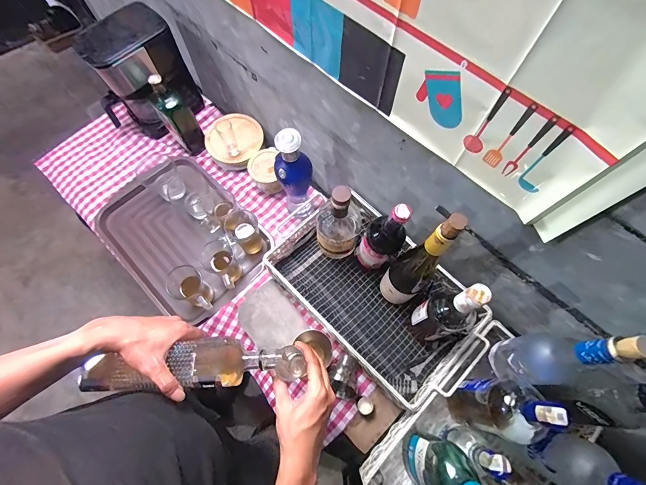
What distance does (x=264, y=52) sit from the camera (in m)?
0.626

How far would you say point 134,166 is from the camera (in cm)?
90.0

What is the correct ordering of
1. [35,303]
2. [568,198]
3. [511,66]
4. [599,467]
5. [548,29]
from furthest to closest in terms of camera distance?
[35,303] → [599,467] → [568,198] → [511,66] → [548,29]

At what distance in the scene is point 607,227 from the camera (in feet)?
1.176

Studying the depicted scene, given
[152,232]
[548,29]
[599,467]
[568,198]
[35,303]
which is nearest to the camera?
[548,29]

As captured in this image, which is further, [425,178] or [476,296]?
[425,178]

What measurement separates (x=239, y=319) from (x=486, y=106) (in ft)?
1.959

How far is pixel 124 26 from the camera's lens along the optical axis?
73.7cm

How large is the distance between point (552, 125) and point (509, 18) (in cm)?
11.3

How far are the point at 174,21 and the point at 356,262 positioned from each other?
792mm

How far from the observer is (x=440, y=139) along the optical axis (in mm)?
446

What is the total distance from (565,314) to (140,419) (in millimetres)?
614

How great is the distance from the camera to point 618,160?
0.296 metres

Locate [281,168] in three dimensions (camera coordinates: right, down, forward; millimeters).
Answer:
(-88, -154, 670)

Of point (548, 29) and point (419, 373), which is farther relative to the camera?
point (419, 373)

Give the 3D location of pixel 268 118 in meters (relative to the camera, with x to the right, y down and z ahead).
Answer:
(-0.141, -0.322, 0.835)

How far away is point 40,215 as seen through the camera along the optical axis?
1.576 metres

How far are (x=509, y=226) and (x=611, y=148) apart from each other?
181mm

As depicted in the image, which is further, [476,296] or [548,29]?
[476,296]

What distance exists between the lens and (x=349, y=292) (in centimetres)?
71.6

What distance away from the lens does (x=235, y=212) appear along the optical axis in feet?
2.553

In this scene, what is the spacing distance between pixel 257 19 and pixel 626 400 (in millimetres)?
834

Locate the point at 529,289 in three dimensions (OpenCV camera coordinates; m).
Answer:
(0.340, 0.078, 0.526)
